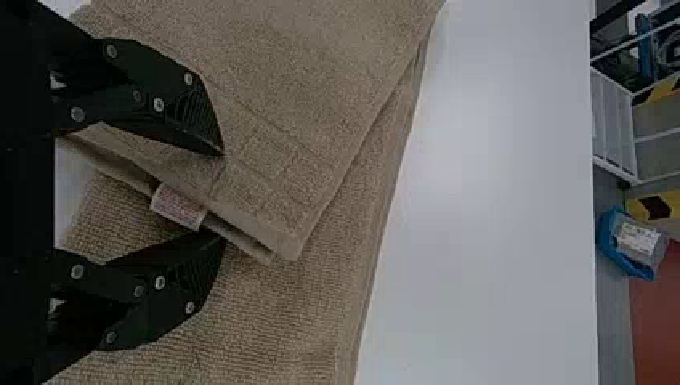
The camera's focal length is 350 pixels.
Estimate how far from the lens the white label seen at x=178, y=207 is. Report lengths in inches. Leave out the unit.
7.1
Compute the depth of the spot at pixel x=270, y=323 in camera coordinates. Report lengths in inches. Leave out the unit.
7.4
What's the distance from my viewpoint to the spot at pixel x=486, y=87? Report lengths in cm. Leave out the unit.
32.1
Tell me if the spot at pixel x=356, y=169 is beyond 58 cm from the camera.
Nope
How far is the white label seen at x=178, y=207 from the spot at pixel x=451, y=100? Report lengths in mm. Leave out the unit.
230
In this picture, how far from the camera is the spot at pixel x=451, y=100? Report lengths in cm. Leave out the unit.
29.9
